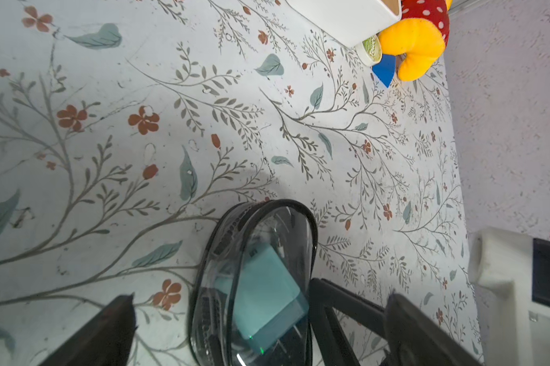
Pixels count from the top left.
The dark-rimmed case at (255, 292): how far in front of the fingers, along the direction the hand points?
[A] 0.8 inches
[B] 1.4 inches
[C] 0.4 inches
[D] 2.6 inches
[B] 1.4 inches
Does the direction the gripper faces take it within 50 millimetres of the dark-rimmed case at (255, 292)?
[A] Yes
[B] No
[A] Yes
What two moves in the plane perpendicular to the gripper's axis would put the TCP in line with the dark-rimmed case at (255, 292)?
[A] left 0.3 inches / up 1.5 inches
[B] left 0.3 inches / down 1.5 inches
[B] left 0.3 inches / down 1.5 inches
